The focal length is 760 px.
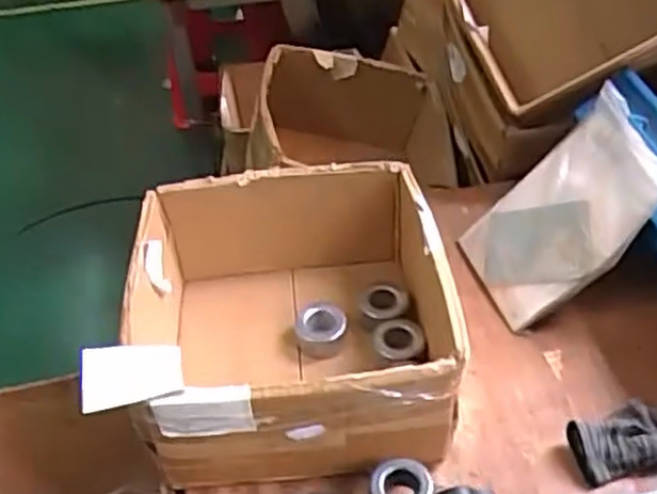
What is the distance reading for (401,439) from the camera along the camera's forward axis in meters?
0.770

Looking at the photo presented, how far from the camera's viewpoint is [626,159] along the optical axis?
2.880ft

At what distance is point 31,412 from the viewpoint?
37.31 inches

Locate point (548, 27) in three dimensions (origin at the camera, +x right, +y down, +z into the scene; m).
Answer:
(0.400, -0.399, 1.385)

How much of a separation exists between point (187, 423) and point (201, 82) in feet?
6.012

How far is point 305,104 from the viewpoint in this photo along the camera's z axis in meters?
1.463

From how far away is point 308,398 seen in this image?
70.2cm

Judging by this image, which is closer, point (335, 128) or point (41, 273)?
point (335, 128)

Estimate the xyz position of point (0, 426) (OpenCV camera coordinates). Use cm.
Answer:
(-40.5, 22.2, 94.5)

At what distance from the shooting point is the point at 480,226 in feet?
3.394

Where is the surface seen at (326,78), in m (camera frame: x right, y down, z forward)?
(-0.003, -0.309, 1.407)

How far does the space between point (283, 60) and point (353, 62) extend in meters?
0.128

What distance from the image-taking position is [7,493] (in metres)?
1.024

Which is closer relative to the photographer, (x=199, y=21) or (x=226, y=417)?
(x=226, y=417)

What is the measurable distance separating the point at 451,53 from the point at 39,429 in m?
0.853

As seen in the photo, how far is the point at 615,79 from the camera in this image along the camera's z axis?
959mm

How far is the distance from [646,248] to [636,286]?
52 mm

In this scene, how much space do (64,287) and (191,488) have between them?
4.796 ft

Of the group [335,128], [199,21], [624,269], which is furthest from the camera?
[199,21]

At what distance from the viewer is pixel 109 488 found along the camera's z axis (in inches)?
42.30

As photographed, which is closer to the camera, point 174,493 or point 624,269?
point 174,493

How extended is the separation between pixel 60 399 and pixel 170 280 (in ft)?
0.689

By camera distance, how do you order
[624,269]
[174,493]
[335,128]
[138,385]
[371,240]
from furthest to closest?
[335,128] > [371,240] > [624,269] > [174,493] > [138,385]
